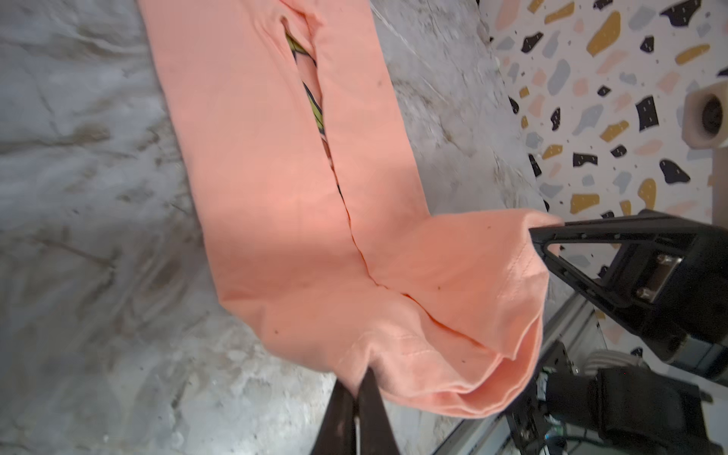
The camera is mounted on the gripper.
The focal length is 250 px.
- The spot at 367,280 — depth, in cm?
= 25
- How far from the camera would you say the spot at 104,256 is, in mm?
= 159
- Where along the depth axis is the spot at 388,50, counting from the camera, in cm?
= 36
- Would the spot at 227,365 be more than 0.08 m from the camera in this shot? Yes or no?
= yes
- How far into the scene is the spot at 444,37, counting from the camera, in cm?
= 45
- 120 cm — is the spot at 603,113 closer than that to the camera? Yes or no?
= yes
